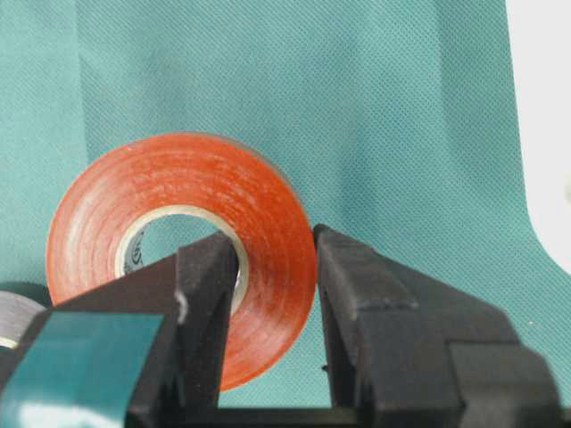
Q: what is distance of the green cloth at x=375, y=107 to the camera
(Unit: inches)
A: The depth is 8.5 in.
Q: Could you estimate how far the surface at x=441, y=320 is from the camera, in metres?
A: 0.085 m or so.
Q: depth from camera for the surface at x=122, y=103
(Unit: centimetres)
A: I'd say 22.0 cm.
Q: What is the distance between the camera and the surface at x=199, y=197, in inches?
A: About 5.6 in from the camera.
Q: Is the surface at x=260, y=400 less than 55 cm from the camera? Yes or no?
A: yes
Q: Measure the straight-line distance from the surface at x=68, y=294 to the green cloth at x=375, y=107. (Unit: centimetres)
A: About 12.8 cm apart.
